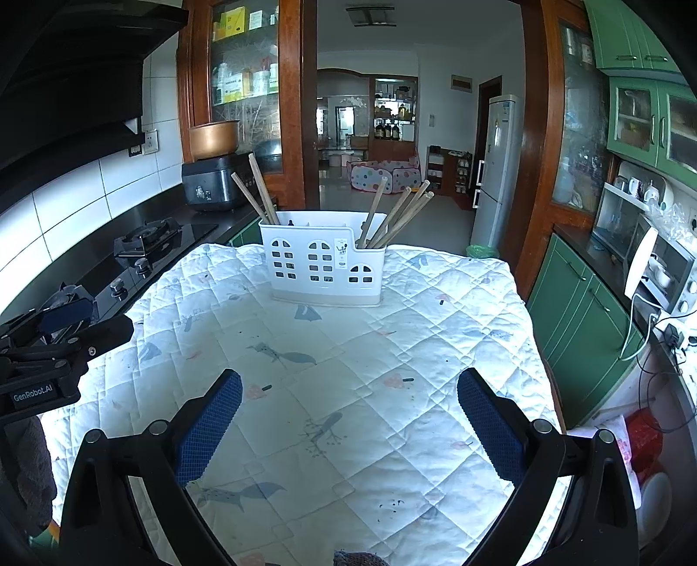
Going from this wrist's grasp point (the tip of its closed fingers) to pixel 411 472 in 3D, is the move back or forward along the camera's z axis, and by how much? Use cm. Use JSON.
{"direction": "forward", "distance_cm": 9.9}

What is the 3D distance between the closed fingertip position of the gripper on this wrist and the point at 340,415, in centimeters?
19.0

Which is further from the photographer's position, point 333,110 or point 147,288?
point 333,110

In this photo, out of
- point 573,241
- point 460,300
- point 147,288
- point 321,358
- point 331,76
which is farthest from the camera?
point 331,76

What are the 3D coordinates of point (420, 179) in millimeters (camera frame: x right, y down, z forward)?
(1192, -1924, 3990)

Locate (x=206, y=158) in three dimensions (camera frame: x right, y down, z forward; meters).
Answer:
(-0.568, -0.554, 0.867)

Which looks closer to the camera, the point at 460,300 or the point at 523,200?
the point at 460,300

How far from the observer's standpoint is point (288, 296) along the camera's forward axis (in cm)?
45.8

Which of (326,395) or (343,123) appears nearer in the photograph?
(326,395)

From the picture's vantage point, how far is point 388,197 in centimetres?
368.7

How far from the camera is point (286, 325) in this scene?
1.355 ft

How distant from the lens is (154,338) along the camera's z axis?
1.229ft

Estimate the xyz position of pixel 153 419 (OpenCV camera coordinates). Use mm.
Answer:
(-255, 162, 256)

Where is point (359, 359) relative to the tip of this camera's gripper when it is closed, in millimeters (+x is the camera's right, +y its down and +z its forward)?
(16, 50, 229)

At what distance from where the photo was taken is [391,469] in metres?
0.23

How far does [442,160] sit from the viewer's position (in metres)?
3.79

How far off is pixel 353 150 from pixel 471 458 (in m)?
5.29

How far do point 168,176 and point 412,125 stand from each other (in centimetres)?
436.9

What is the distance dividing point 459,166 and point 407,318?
4.26 metres

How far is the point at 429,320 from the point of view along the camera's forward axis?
424mm

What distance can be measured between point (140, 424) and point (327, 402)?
0.857ft

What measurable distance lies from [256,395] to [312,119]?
1256 millimetres

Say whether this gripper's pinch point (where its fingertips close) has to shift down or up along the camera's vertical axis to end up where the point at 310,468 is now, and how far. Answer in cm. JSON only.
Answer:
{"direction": "down", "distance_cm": 14.1}

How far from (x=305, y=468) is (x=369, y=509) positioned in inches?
3.11

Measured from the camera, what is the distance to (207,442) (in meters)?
0.07

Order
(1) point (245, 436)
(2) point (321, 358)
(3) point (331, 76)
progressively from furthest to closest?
(3) point (331, 76), (2) point (321, 358), (1) point (245, 436)

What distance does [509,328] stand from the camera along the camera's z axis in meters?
0.39
